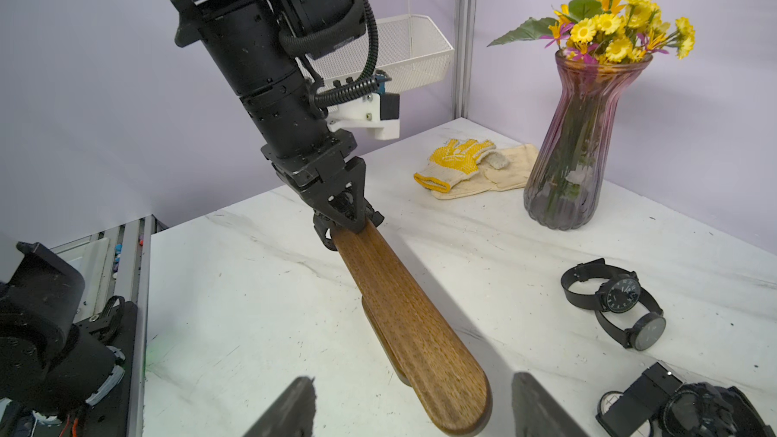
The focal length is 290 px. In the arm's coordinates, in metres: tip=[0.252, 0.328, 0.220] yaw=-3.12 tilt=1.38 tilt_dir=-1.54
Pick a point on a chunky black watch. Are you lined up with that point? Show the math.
Chunky black watch: pixel (617, 296)
Spot straight below the gripper: below the picture
Error right in the picture ~ 0.209 m
Error up in the picture ~ 0.157 m
Picture right, in the arm's axes = (cos(yaw), sin(yaw)) = (cos(-3.12), sin(-3.12)) = (-1.000, -0.022)
Picture up, in the arm's axes = (-sin(yaw), cos(yaw)) = (0.022, -1.000)
Move = error right * picture right + error up * picture up = 0.209 * (-1.000, -0.022) + 0.157 * (0.022, -1.000) = (-0.206, -0.162) m
New position = tip + move = (0.252, 0.328) + (-0.206, -0.162) = (0.046, 0.166) m
Distance to move = sqrt((-0.206)**2 + (-0.162)**2) = 0.262 m
Lined up (within 0.02 m)? 0.262 >= 0.02, so no
